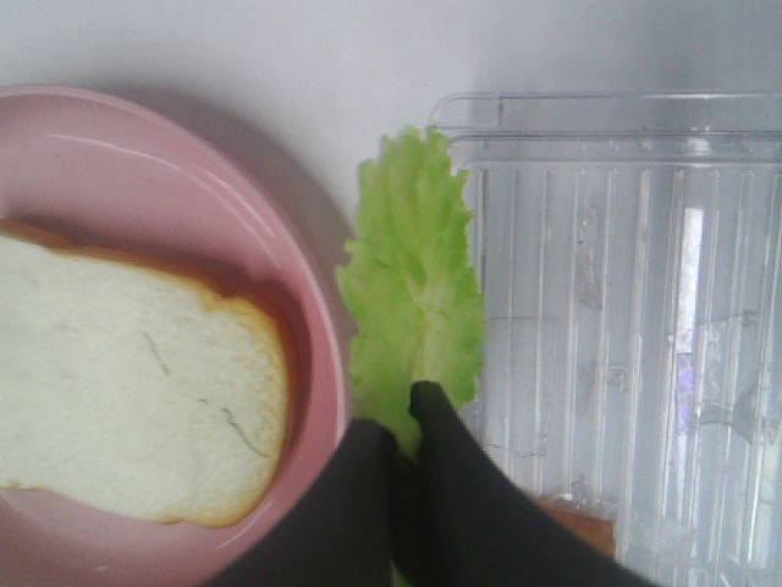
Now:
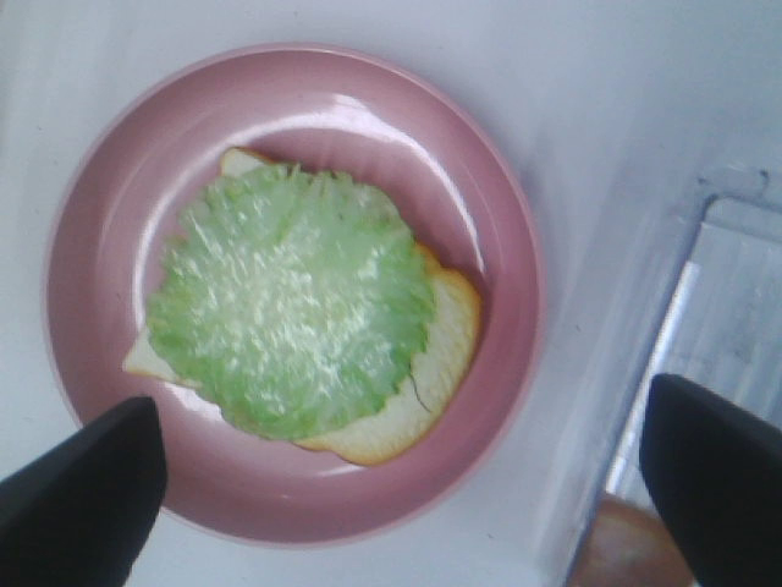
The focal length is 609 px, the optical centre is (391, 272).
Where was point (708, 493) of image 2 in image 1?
on the gripper
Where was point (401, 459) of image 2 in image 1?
[263, 508]
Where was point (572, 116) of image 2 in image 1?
[330, 85]
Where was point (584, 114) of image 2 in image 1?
[341, 78]
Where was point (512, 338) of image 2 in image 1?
[332, 351]
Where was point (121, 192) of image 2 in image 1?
out of view
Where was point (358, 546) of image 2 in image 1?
out of view
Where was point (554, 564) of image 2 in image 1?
hidden
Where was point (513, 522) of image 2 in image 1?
hidden
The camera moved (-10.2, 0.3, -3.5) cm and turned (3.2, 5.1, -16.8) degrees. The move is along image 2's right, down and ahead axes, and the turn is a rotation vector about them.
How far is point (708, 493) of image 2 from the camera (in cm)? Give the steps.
In image 1: it moves with the camera, so can't triangulate
Estimated depth ≈ 9.8 cm
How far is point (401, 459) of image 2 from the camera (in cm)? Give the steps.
In image 1: (263, 508)
Lens distortion: small
With the camera's turn undone = (263, 508) rotated by (-3.2, -5.1, 16.8) degrees = (131, 497)
Shift in x = 131 - 401 = -270 px
Pixels from centre = 131 - 391 = -260 px
Depth = (focal length · move right - pixels from centre · move ahead) / shift = (609 · (-10.2) - (-260) · (-3.5)) / (-270) = (-6211.8 - 910) / (-270) = -7121.8 / (-270) = 26.4 cm
